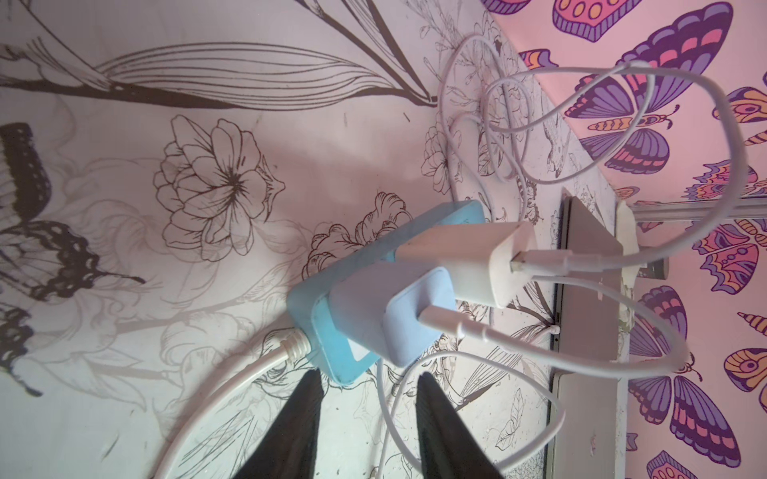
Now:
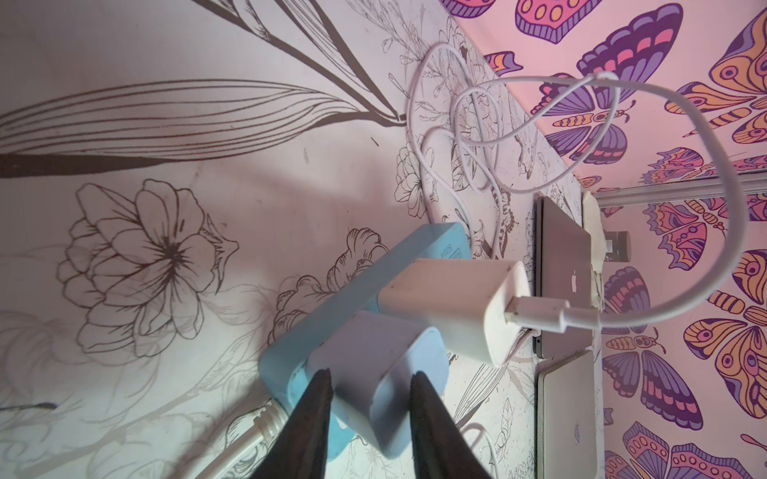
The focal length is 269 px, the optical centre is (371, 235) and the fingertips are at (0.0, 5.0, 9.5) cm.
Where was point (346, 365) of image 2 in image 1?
[364, 292]
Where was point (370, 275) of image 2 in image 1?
[393, 235]
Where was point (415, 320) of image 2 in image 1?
[427, 263]
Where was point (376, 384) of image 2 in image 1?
[389, 299]
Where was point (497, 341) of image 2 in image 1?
[500, 282]
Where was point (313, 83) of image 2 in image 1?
[356, 58]
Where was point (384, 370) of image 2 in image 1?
[397, 290]
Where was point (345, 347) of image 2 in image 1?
[364, 281]
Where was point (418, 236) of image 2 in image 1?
[440, 209]
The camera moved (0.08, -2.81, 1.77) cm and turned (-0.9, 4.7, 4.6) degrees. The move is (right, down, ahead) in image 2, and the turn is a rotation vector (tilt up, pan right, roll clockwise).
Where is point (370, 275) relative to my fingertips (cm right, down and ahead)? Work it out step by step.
Match in image 1: (393, 235)
Lens distortion: small
Without the rotation = (393, 235) rotated by (0.9, -4.7, -4.6) degrees = (371, 230)
Disparity in y = 230 - 275 = -45 px
Pixels from centre = 230 - 235 = -5 px
Depth = (focal length * move down - pixels from centre * move ahead) / disparity = (269 * (-2.81) - (-5) * 1.77) / (-45) = (-755.89 - (-8.85)) / (-45) = -747.04 / (-45) = 16.6 cm
Right of the camera ≈ 0.0 cm
Down from the camera ≈ 2.3 cm
Offset = (right, down, depth) - fingertips = (0.0, 2.3, 16.6) - (0.0, 5.0, 9.5) = (0.0, -2.7, 7.1) cm
Between the fingers? no
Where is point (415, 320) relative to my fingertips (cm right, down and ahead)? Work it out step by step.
Match in image 1: (427, 263)
Lens distortion: small
Without the rotation = (427, 263) rotated by (0.9, -4.7, -4.6) degrees = (406, 255)
Disparity in y = 255 - 320 = -65 px
Pixels from centre = 255 - 235 = 20 px
Depth = (focal length * move down - pixels from centre * move ahead) / disparity = (269 * (-2.81) - 20 * 1.77) / (-65) = (-755.89 - 35.4) / (-65) = -791.29 / (-65) = 12.2 cm
Right of the camera ≈ 2.0 cm
Down from the camera ≈ 3.6 cm
Offset = (right, down, depth) - fingertips = (2.0, 3.6, 12.2) - (0.0, 5.0, 9.5) = (2.0, -1.4, 2.7) cm
Between the fingers? no
